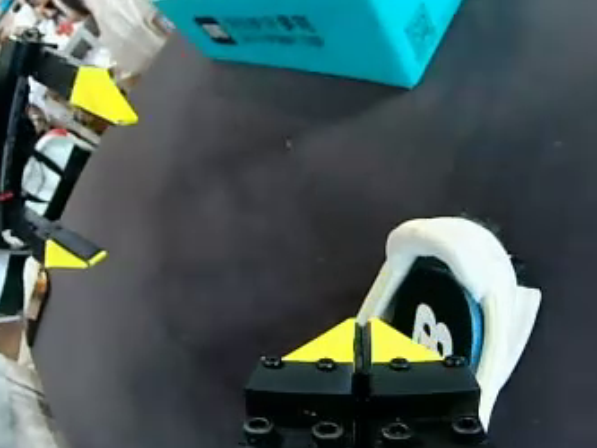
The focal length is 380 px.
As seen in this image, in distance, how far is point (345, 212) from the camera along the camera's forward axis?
0.311 m

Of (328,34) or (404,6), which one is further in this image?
(328,34)

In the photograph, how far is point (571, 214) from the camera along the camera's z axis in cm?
21.0

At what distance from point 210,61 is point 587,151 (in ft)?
1.683

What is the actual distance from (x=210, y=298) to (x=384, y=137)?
22.4 centimetres

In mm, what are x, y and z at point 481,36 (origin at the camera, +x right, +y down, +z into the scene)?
(169, -176, 294)

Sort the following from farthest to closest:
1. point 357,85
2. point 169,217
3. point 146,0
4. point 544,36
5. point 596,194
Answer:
1. point 146,0
2. point 169,217
3. point 357,85
4. point 544,36
5. point 596,194

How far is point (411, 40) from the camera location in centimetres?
28.0

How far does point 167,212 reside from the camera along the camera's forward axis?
0.448 metres

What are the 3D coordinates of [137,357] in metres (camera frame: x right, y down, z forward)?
(-0.193, 0.158, 0.397)

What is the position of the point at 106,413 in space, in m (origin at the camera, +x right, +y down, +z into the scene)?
(-0.258, 0.248, 0.403)

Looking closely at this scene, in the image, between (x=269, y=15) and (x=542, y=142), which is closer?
(x=542, y=142)

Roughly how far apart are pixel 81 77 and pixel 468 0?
365 millimetres

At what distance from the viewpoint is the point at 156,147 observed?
52.1cm

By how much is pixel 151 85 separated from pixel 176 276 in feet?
1.329

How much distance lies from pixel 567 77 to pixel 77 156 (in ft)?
4.408

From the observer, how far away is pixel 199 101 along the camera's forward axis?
0.502 metres

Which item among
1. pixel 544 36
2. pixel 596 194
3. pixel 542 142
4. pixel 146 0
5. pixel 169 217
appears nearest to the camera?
pixel 596 194

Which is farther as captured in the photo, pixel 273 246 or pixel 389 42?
pixel 273 246

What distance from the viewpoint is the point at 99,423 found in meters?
0.407

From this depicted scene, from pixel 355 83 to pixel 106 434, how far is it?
0.525 meters

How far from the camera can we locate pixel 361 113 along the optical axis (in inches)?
13.30

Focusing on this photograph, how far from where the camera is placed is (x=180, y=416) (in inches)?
13.25
